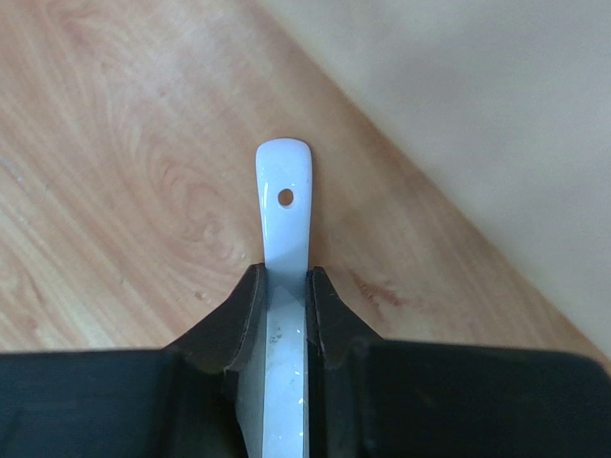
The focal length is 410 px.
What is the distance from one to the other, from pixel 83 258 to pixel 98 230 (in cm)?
1.5

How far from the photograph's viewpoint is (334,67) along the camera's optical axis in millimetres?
129

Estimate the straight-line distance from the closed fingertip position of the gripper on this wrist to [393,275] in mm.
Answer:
41

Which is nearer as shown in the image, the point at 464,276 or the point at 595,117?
the point at 595,117

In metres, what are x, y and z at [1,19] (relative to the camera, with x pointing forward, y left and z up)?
(0.125, 0.098, 0.068)

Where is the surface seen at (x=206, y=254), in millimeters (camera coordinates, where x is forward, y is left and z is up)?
(153, 37, -10)

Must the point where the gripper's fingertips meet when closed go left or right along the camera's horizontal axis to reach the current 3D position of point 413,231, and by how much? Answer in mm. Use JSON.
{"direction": "right", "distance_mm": 47}

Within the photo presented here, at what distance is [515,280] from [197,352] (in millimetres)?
125

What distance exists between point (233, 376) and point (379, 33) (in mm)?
109

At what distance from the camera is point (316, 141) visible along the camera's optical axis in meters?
0.137

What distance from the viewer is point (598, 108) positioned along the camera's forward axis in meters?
0.131

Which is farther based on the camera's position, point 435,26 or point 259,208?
point 259,208

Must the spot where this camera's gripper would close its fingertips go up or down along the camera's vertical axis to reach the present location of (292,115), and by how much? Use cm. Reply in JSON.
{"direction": "up", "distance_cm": 5.4}

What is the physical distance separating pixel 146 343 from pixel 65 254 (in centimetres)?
4.9

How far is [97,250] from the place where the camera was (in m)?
0.154

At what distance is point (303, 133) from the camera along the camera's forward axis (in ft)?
0.447

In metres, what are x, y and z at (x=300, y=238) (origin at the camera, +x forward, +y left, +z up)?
(0.141, 0.002, -0.003)

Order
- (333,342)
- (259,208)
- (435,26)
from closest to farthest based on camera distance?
(333,342) < (435,26) < (259,208)

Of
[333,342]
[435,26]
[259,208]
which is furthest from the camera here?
[259,208]

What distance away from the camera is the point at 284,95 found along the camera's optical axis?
0.132m

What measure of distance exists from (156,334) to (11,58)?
0.370 feet

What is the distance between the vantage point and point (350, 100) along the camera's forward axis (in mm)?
132

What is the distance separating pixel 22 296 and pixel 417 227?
0.160 meters

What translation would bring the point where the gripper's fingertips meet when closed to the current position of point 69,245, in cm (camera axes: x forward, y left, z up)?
(0.4, 8.2, 1.0)

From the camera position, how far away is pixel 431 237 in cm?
14.8

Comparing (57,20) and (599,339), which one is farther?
(599,339)

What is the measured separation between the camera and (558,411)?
3.2cm
